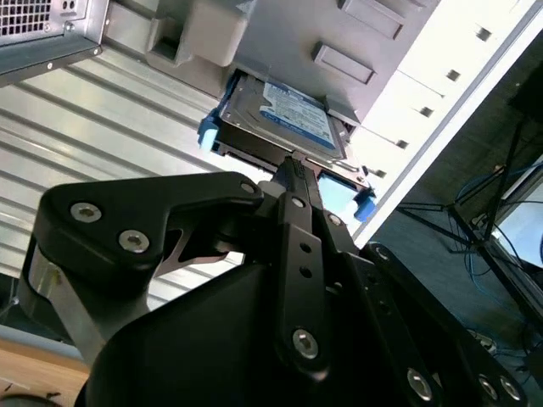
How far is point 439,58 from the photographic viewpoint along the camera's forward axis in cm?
31.1

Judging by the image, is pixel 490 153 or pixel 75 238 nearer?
pixel 75 238

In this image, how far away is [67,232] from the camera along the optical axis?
0.224 ft

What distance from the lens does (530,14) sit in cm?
28.9

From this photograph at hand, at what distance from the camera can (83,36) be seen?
297mm

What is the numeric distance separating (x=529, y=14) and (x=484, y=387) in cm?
34.4

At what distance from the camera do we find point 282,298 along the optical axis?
72mm

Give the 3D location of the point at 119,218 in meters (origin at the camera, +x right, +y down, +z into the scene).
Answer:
(-0.035, 0.004, 0.077)

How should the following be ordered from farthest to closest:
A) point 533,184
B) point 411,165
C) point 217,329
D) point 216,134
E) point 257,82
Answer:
point 533,184, point 411,165, point 257,82, point 216,134, point 217,329

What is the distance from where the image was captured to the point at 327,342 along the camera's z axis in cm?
6.7

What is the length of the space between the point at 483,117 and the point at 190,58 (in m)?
1.172

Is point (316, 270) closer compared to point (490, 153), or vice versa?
point (316, 270)

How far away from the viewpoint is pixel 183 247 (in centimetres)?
10.2

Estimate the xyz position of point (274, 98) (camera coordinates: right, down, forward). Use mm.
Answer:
(3, -80, 260)

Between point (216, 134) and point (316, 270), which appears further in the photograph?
point (216, 134)

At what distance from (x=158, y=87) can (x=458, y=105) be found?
0.988 feet

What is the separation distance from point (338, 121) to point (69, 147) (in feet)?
0.963

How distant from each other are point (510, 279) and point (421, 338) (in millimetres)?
1073

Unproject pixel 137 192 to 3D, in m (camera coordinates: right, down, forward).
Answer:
(-0.035, -0.002, 0.087)

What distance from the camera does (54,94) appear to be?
34.1 centimetres

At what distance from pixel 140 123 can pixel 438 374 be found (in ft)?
1.145

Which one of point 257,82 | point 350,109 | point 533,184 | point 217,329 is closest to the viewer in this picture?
point 217,329

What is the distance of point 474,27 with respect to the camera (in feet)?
0.972
